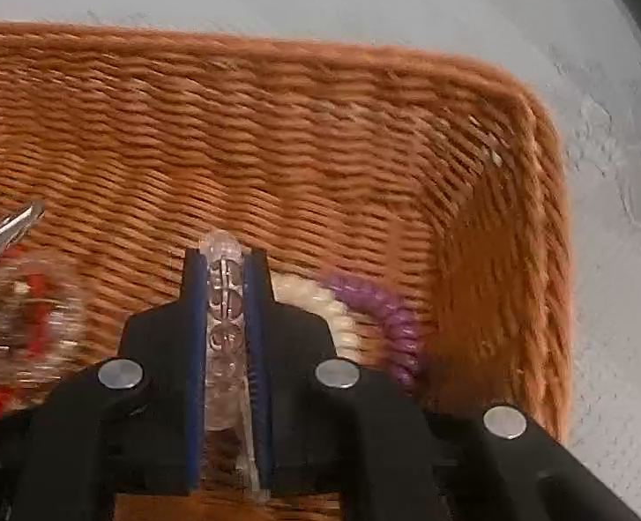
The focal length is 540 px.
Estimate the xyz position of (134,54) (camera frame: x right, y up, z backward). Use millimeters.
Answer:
(-77, 85, -204)

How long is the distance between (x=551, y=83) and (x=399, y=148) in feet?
0.483

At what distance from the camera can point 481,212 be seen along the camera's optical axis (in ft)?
0.633

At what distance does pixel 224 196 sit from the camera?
0.226 m

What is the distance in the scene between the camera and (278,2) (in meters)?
0.329

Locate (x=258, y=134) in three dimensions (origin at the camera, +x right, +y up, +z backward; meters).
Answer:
(-0.025, 0.051, -0.216)

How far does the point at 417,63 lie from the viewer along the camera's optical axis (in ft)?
0.624

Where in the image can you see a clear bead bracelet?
(225, 316)

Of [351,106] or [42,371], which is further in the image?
[351,106]

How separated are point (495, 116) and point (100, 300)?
0.525 ft

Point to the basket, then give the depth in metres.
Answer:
[229,113], 0.213 metres

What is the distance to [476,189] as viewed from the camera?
20.1 cm

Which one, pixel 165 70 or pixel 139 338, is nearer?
pixel 139 338

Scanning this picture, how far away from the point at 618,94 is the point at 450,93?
179mm

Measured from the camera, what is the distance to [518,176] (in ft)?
0.567

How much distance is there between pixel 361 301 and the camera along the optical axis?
7.49 inches

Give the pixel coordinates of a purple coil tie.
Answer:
(375, 307)

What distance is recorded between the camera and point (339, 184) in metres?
0.223

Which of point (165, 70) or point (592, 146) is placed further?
point (592, 146)

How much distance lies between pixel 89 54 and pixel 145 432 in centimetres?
18.8
